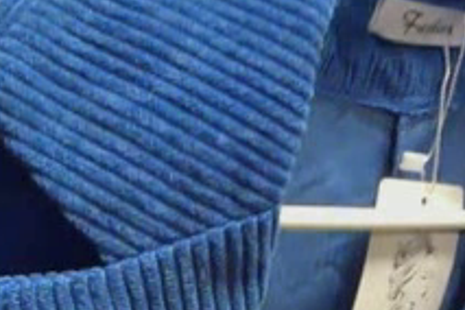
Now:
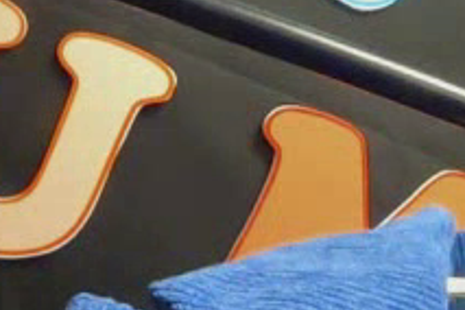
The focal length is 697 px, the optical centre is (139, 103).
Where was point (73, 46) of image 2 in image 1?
out of view
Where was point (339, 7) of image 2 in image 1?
out of view
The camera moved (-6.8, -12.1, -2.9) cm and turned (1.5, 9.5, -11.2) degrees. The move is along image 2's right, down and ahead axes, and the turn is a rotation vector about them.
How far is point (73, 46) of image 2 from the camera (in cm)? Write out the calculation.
Same point in image 1: out of view, so can't triangulate
Estimated depth ≈ 74.1 cm
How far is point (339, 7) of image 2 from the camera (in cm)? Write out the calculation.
Same point in image 1: out of view, so can't triangulate
Estimated depth ≈ 79.1 cm
